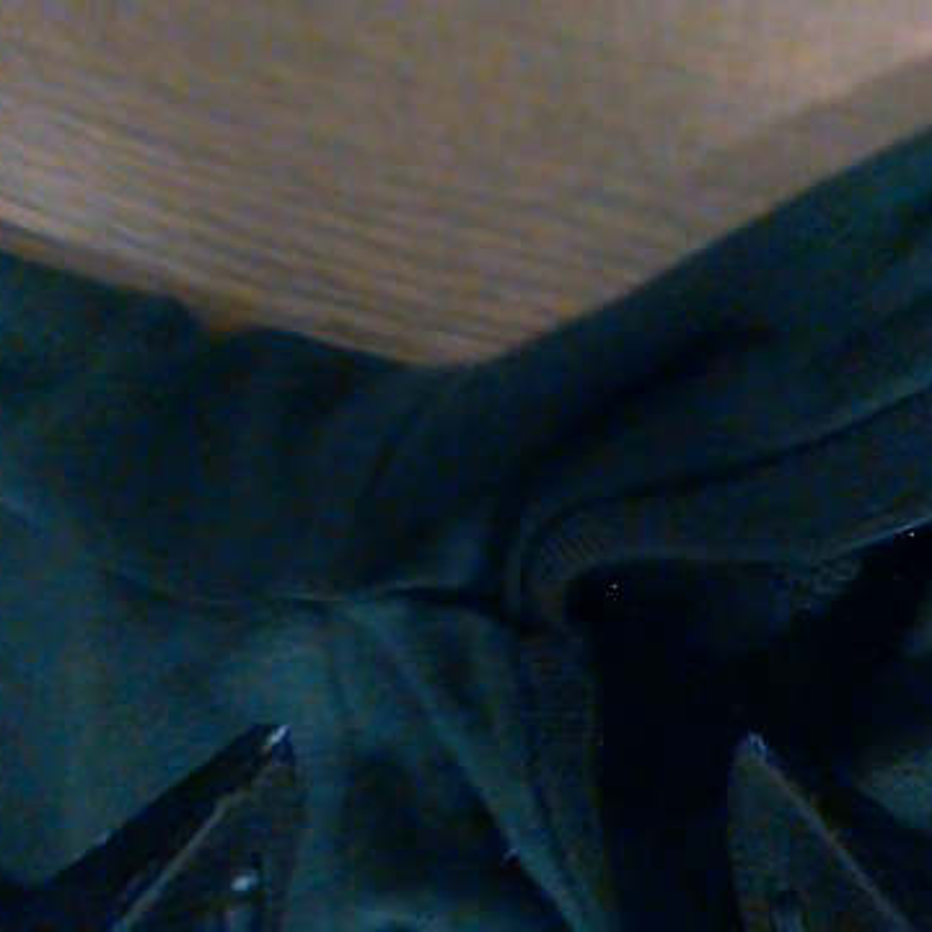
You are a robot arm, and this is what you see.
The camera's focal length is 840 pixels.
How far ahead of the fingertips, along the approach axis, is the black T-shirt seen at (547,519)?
1.2 inches
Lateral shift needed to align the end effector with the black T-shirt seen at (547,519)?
right by 0.2 inches
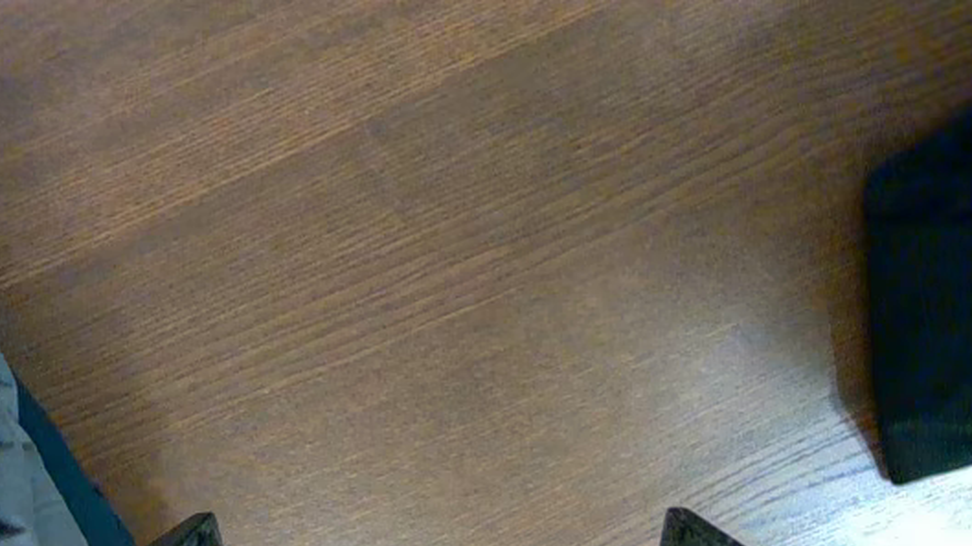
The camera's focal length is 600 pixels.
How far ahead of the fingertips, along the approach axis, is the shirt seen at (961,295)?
7.1 inches
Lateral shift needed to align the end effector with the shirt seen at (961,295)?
right by 9.3 inches
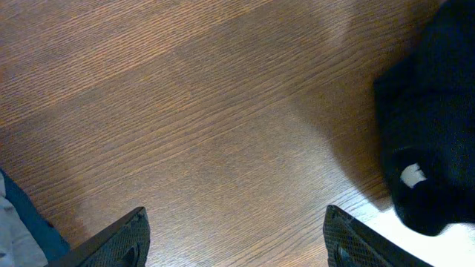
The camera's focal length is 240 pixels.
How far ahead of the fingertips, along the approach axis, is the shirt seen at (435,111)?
6.3 inches
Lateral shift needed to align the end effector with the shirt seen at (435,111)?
right by 8.0 inches
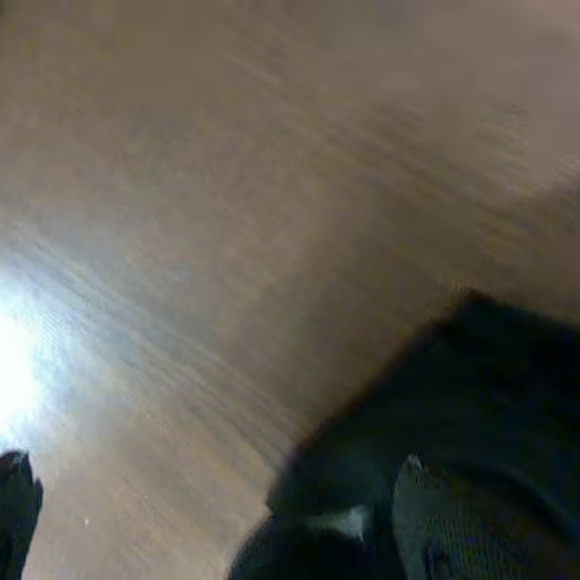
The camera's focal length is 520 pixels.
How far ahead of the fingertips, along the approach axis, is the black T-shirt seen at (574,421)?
4.1 inches
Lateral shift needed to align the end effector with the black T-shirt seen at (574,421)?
right by 5.9 inches
